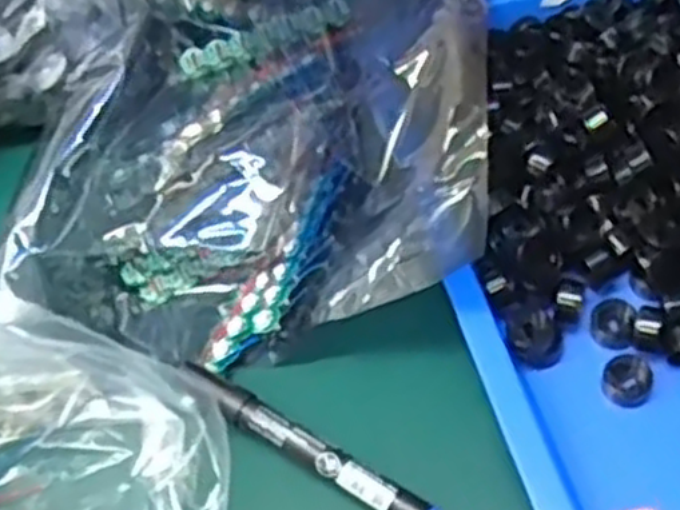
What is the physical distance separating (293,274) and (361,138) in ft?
0.262

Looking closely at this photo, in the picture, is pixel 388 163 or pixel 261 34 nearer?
pixel 388 163

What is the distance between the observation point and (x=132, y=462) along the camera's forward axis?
420 mm

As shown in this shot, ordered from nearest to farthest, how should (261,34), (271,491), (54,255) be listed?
(271,491), (54,255), (261,34)

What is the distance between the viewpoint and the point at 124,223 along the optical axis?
0.467 meters

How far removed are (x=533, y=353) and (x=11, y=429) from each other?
0.781 feet

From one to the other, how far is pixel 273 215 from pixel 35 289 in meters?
0.115

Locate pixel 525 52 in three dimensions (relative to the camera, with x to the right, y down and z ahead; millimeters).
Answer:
(100, -109, 510)

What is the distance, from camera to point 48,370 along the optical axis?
1.437ft

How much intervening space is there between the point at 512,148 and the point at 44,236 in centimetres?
23.2

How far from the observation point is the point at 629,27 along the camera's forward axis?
49.9 cm

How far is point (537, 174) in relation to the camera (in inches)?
18.05

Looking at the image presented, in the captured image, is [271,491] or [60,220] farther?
[60,220]

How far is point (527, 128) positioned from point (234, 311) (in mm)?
174

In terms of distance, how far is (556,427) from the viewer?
40.8cm

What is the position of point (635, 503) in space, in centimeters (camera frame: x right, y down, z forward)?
(12.1, 10.2, 38.6)

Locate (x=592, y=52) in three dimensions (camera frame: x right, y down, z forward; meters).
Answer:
(0.129, -0.103, 0.481)

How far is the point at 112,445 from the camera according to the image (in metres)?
0.424

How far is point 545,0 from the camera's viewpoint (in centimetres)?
53.6

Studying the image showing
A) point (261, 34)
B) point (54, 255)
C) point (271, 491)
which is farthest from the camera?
point (261, 34)

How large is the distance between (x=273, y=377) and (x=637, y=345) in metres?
0.167

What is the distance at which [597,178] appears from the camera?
0.451 metres

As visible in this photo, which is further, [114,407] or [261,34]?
[261,34]
